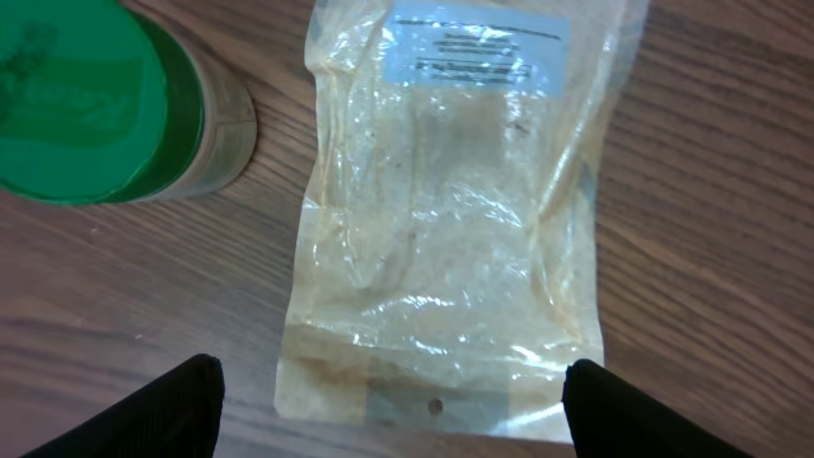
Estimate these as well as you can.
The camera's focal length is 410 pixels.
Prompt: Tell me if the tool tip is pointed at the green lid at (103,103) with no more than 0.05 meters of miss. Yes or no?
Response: No.

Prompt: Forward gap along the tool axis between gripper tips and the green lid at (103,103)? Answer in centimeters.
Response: Roughly 5.4 centimeters.

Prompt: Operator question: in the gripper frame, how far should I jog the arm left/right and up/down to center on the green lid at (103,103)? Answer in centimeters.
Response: Left by 9.0 centimeters; up by 5.4 centimeters.

